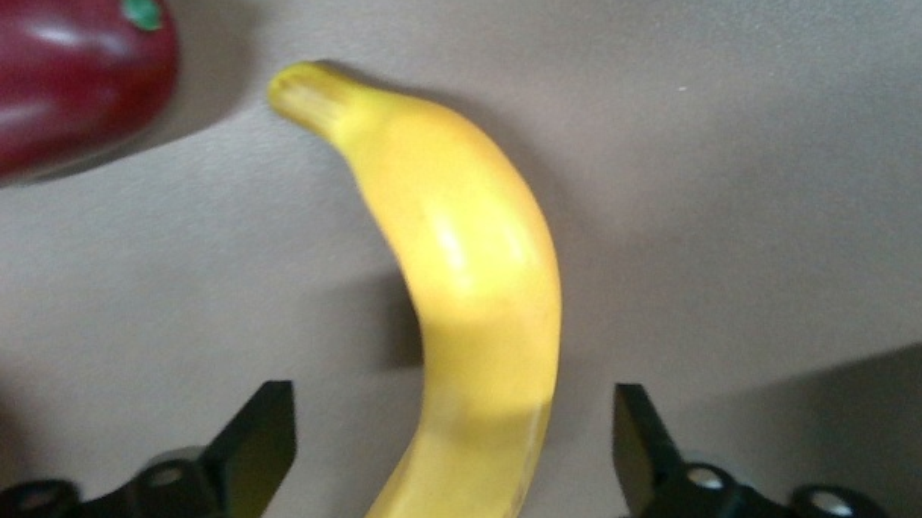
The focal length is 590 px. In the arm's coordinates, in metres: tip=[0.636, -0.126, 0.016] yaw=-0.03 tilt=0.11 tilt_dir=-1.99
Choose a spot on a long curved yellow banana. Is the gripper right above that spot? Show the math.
Long curved yellow banana: pixel (463, 267)
Where the gripper would land: (453, 419)
Gap right in the image ≈ 0.006 m
Gap up in the image ≈ 0.049 m
Image right, in the arm's axes = (cos(yaw), sin(yaw)) = (cos(-0.03), sin(-0.03)) = (1.000, -0.030)
Image up, in the arm's axes = (-sin(yaw), cos(yaw)) = (0.030, 1.000)
Move = gap right × image right + gap up × image up = 0.006 × (1.000, -0.030) + 0.049 × (0.030, 1.000) = (0.007, 0.049) m
Goal = tip + move = (0.636, -0.126) + (0.007, 0.049) = (0.643, -0.077) m
Distance to move = √(0.007² + 0.049²) = 0.049 m
Lined up (within 0.02 m)? 0.049 ≥ 0.02, so no
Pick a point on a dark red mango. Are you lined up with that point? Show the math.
Dark red mango: pixel (68, 55)
Where the gripper would land: (453, 419)
Gap right in the image ≈ -0.076 m
Gap up in the image ≈ 0.100 m
Image right, in the arm's axes = (cos(yaw), sin(yaw)) = (cos(-0.03), sin(-0.03)) = (1.000, -0.030)
Image up, in the arm's axes = (-sin(yaw), cos(yaw)) = (0.030, 1.000)
Move = gap right × image right + gap up × image up = -0.076 × (1.000, -0.030) + 0.100 × (0.030, 1.000) = (-0.073, 0.102) m
Goal = tip + move = (0.636, -0.126) + (-0.073, 0.102) = (0.563, -0.024) m
Distance to move = √((-0.073)² + 0.102²) = 0.125 m
Lined up (within 0.02 m)? 0.125 ≥ 0.02, so no
